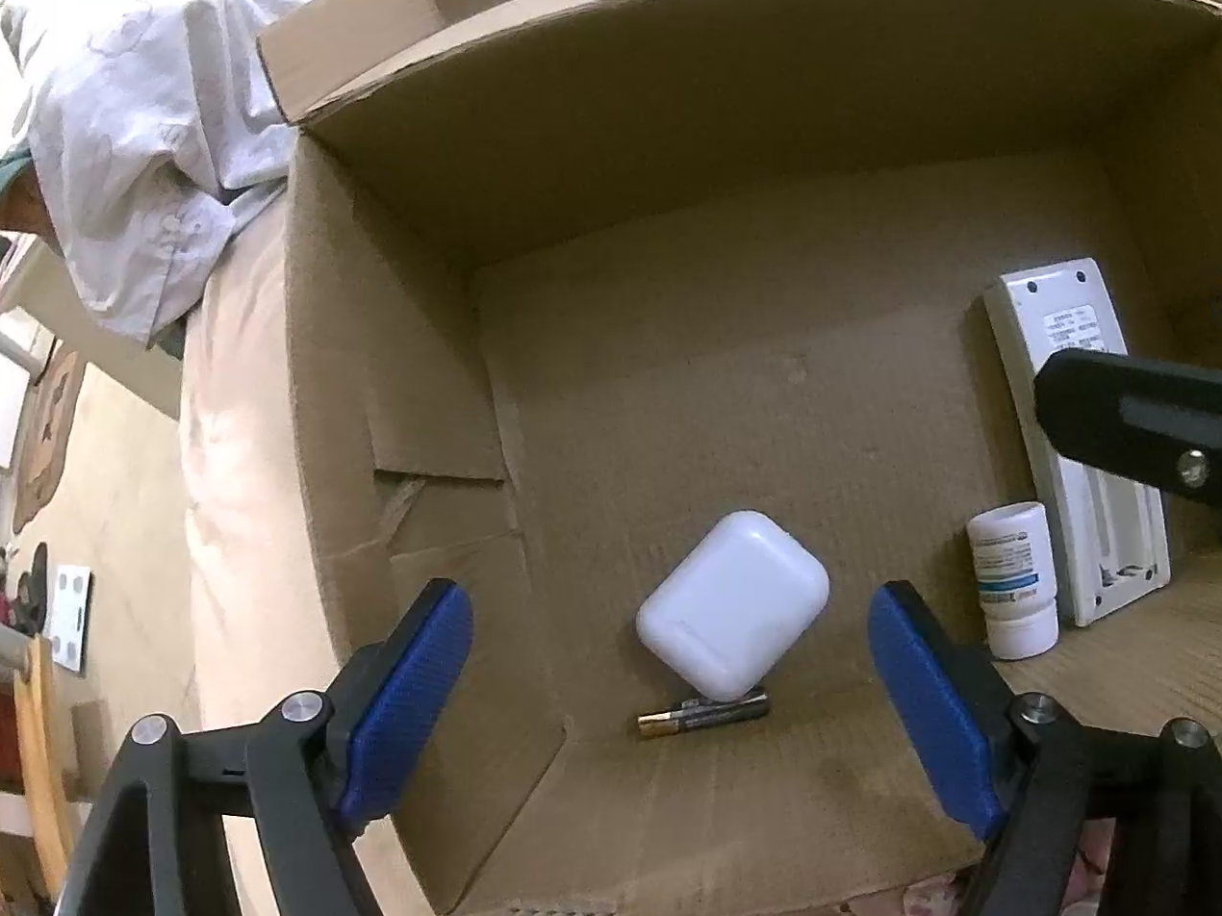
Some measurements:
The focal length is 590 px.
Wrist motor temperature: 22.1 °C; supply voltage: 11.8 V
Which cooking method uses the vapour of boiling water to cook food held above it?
Steaming
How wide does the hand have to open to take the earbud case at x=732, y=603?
about 53 millimeters
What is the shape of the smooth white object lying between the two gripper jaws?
It is a rectangle with rounded corners.
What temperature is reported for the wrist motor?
22.1 °C
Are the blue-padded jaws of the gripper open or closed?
The gripper is open.
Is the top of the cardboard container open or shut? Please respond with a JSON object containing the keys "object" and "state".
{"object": "cardboard container", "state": "open"}
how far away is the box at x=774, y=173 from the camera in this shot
about 186 millimeters
